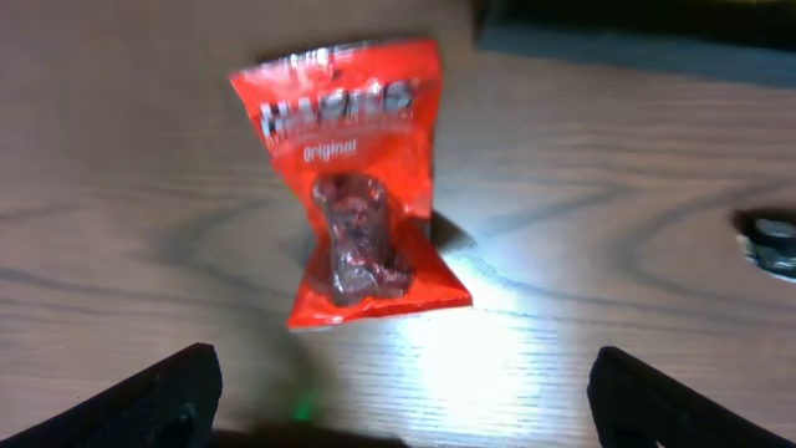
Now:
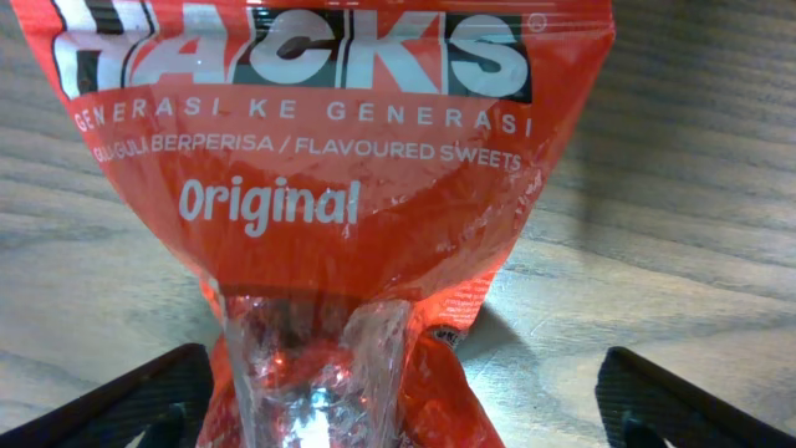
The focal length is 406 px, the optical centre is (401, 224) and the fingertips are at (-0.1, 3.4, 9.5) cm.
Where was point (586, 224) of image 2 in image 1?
[475, 163]
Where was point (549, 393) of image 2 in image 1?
[488, 263]
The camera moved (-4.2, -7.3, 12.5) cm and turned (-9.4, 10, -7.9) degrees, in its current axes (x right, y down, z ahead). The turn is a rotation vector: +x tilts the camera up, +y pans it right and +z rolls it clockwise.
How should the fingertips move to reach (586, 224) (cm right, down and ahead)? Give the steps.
In image 1: (475, 163)
Lens distortion: small
Corrected for the turn = (475, 163) rotated by (9.4, -10, 7.9) degrees = (417, 101)
Shift in x = 417 - 586 = -169 px
Pixels from centre = 417 - 401 = 16 px
Depth = (focal length * move right - pixels from centre * move ahead) / shift = (406 * (-4.2) - 16 * 12.5) / (-169) = (-1705.2 - 200) / (-169) = -1905.2 / (-169) = 11.3 cm
Right of the camera = (x - centre x) * depth / focal length = (586 - 401) * 11.3 / 406 = 5.1 cm
Down from the camera = (y - centre y) * depth / focal length = (224 - 224) * 11.3 / 406 = 0.0 cm
Offset = (right, down, depth) - fingertips = (5.1, 0.0, 11.3) - (-0.1, 3.4, 9.5) = (5.2, -3.4, 1.8) cm
Between the fingers? no
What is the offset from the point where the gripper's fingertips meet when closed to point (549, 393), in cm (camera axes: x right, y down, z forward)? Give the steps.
In image 1: (488, 263)
Lens distortion: small
Corrected for the turn = (488, 263) rotated by (9.4, -10, 7.9) degrees = (414, 203)
Shift in y = 203 - 393 = -190 px
Pixels from centre = 203 - 224 = -21 px
Depth = (focal length * move down - pixels from centre * move ahead) / shift = (406 * (-7.3) - (-21) * 12.5) / (-190) = (-2963.8 - (-262.5)) / (-190) = -2701.3 / (-190) = 14.2 cm
Right of the camera = (x - centre x) * depth / focal length = (549 - 401) * 14.2 / 406 = 5.2 cm
Down from the camera = (y - centre y) * depth / focal length = (393 - 224) * 14.2 / 406 = 5.9 cm
Offset = (right, down, depth) - fingertips = (5.2, 5.9, 14.2) - (-0.1, 3.4, 9.5) = (5.3, 2.5, 4.7) cm
Between the fingers? no
